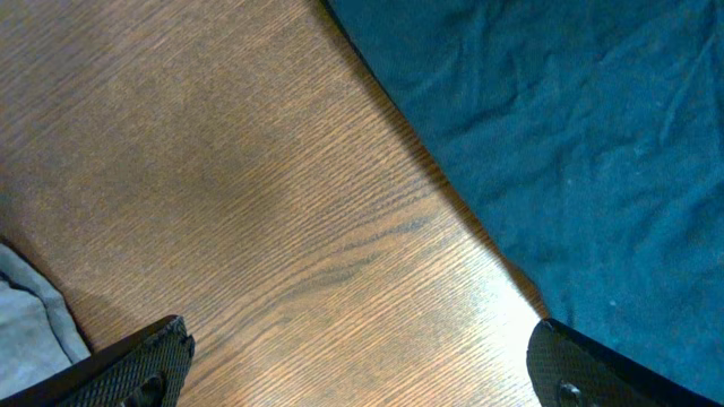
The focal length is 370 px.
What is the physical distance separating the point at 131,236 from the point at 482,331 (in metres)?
0.212

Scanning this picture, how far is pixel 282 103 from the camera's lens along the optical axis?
0.683ft

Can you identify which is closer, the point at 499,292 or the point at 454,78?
the point at 454,78

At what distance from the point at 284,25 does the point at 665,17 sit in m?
0.195

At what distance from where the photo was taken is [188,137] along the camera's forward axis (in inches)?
8.27

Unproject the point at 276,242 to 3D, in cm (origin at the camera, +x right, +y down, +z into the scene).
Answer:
(-4.7, 2.3, 21.2)

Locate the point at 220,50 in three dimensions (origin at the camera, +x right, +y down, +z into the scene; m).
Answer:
(-0.079, -0.086, 0.207)

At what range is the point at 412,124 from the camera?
189mm

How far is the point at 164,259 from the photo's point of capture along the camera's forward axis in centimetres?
21.4

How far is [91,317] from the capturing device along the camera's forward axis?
216 mm

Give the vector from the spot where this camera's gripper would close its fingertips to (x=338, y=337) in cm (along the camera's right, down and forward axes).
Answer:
(-1.1, 4.4, 11.9)

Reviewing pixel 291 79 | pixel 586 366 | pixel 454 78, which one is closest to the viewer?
pixel 586 366

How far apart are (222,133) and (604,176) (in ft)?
0.684

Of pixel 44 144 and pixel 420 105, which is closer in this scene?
pixel 420 105

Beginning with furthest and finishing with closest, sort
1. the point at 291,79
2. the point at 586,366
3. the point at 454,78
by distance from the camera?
the point at 291,79, the point at 454,78, the point at 586,366

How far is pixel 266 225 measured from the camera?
21.2 cm

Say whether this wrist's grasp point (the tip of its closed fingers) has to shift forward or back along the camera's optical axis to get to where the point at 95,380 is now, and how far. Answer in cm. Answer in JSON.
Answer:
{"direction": "back", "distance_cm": 3.2}

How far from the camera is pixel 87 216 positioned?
0.213 m

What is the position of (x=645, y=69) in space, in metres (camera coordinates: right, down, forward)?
(0.144, -0.066, 0.182)

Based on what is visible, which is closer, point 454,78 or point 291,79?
point 454,78

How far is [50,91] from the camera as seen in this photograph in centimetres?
21.0

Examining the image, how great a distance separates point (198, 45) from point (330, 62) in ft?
0.250

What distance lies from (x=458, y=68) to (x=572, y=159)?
76mm

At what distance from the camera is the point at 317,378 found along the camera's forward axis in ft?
0.707

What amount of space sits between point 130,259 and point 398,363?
16.9 centimetres

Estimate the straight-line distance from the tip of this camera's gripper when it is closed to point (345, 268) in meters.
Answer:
0.118

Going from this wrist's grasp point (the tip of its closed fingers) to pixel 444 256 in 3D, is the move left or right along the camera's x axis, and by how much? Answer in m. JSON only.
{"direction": "right", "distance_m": 0.049}
